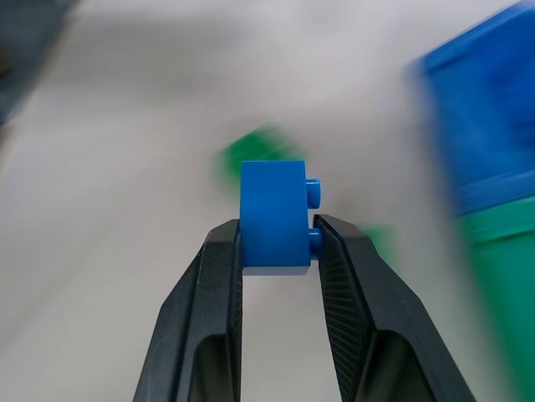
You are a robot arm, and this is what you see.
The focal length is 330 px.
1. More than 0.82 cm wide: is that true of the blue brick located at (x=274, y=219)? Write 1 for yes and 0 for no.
1
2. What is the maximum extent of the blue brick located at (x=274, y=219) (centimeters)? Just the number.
3.4
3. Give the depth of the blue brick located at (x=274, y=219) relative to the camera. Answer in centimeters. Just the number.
9.3
